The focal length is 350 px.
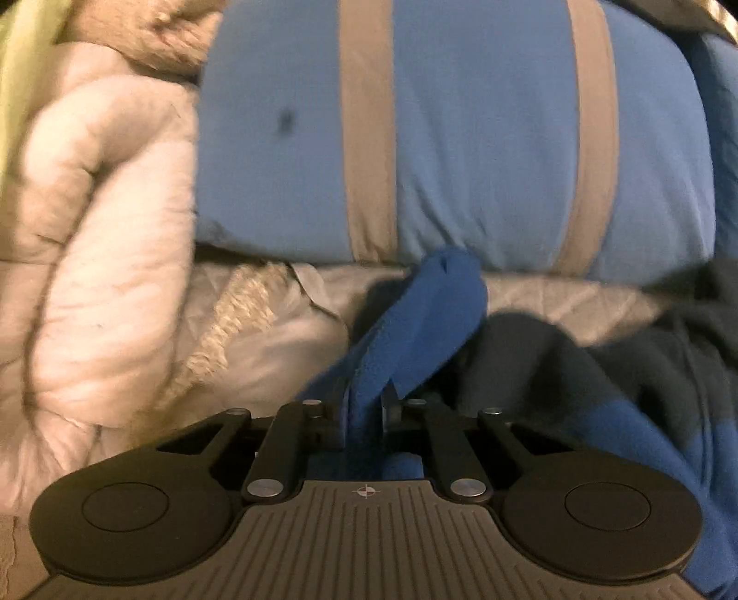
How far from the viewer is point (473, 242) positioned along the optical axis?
0.952 feet

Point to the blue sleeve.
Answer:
(415, 333)

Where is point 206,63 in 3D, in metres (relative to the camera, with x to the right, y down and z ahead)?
(-0.162, -0.244, 0.249)

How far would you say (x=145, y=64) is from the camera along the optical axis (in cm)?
23.2

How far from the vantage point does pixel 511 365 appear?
172 millimetres

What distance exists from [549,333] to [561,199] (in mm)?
141

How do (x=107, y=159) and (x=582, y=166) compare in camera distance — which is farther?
(x=582, y=166)

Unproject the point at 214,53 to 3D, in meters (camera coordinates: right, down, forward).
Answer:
(-0.154, -0.253, 0.245)

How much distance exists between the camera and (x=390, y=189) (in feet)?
0.885

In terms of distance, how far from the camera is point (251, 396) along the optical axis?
238mm

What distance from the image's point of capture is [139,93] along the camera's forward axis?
188 mm

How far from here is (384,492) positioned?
0.059 meters

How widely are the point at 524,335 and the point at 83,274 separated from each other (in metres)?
0.298

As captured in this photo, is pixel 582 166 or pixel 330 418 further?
pixel 582 166

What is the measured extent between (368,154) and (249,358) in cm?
19.2

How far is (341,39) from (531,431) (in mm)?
302

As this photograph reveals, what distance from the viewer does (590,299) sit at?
28.3 centimetres

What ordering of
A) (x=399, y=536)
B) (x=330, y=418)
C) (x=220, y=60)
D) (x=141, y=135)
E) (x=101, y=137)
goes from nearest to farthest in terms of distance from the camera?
(x=399, y=536)
(x=330, y=418)
(x=101, y=137)
(x=141, y=135)
(x=220, y=60)
